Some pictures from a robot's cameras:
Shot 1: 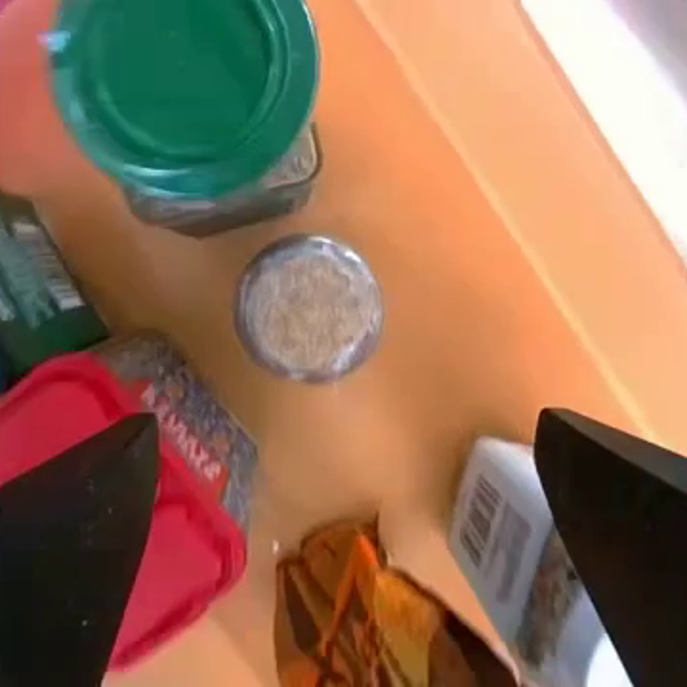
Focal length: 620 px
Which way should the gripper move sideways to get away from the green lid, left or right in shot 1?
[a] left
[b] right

b

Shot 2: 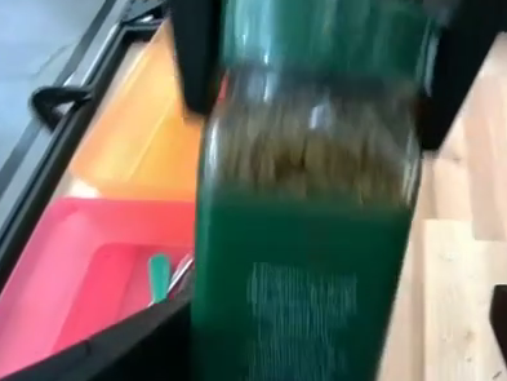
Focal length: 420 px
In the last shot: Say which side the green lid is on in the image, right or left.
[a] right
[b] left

a

